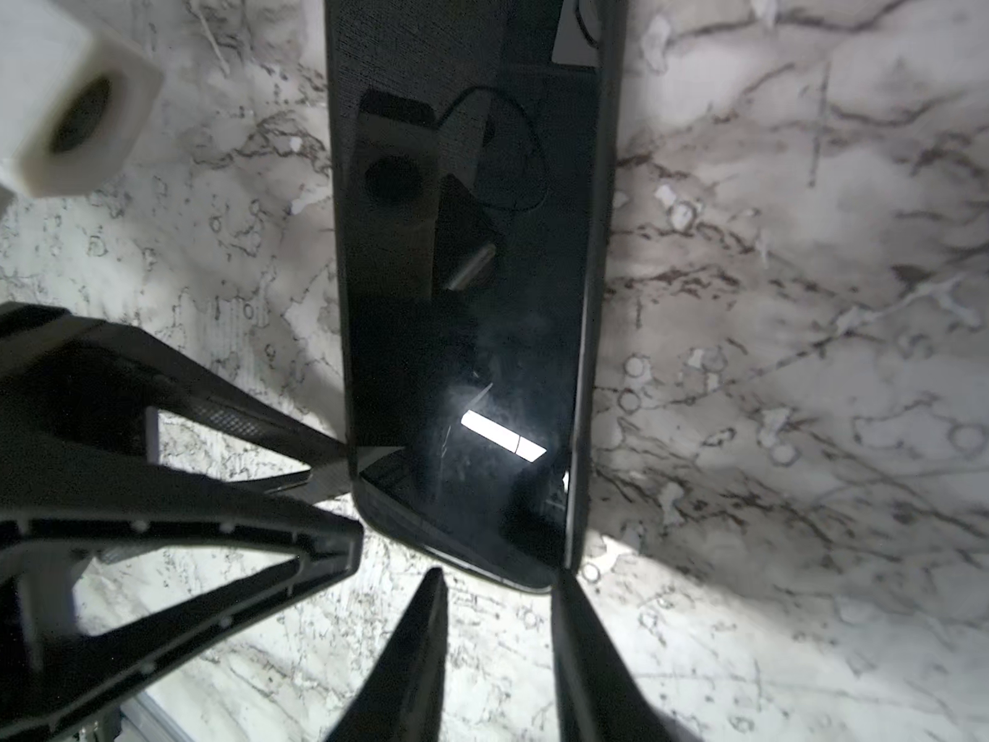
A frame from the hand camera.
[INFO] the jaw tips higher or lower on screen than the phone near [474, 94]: Lower.
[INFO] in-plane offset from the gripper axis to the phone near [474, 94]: Left 4 mm, up 95 mm.
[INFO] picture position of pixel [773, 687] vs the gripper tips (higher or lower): Lower.
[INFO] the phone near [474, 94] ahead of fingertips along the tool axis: 52 mm.
